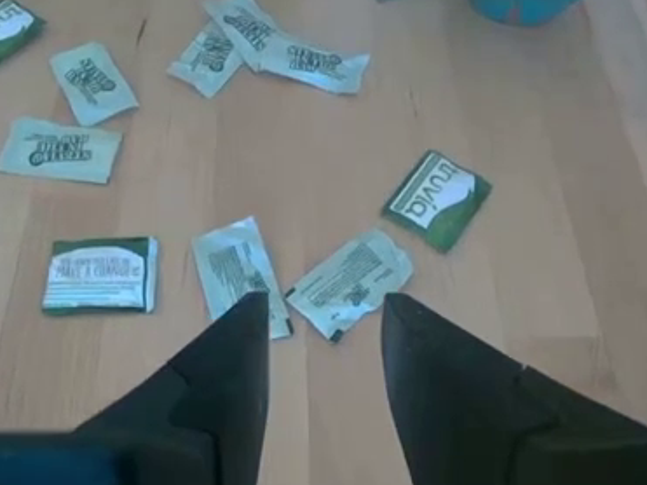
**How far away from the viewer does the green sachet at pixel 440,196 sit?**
Maybe 11.8 inches.

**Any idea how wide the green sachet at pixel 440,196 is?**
It's about 1.6 inches across.

